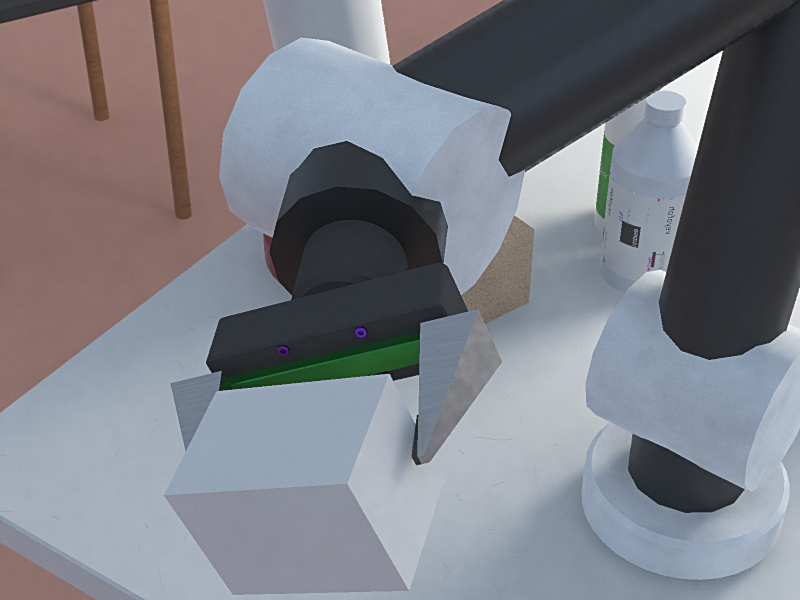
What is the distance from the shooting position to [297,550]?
48.0cm

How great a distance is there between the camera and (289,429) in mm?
481

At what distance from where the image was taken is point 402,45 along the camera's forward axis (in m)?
2.827

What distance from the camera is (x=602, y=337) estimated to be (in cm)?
82.4

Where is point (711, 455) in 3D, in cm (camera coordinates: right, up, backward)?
(18.3, -9.1, -80.1)

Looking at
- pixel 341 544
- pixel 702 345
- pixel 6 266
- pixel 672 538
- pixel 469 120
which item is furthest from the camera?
pixel 6 266

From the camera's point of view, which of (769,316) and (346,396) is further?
(769,316)

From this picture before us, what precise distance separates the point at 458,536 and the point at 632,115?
0.387m

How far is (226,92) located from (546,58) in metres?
2.099

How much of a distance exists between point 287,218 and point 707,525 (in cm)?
39.4

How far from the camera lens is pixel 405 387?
3.296 feet

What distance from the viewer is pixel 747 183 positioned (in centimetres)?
74.1

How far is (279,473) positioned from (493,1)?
263.4 cm

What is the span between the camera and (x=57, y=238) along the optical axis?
228.5 centimetres

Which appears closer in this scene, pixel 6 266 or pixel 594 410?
pixel 594 410

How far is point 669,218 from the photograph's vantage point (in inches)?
41.10

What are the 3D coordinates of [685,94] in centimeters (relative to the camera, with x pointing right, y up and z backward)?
(28.2, 20.3, -134.5)

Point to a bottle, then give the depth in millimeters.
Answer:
(646, 192), 1031 millimeters
